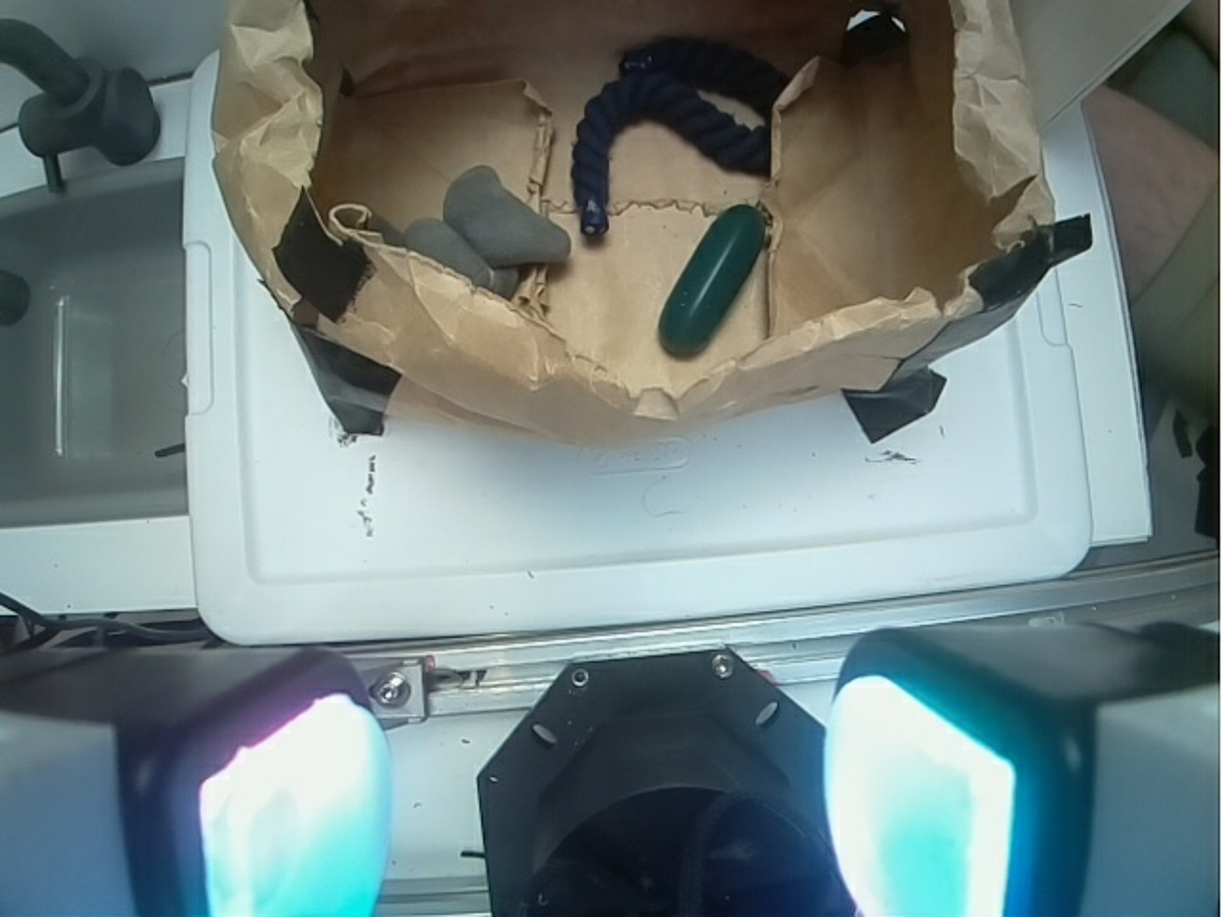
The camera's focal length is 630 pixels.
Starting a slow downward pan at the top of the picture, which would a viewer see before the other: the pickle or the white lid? the pickle
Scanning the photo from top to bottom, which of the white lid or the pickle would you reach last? the white lid
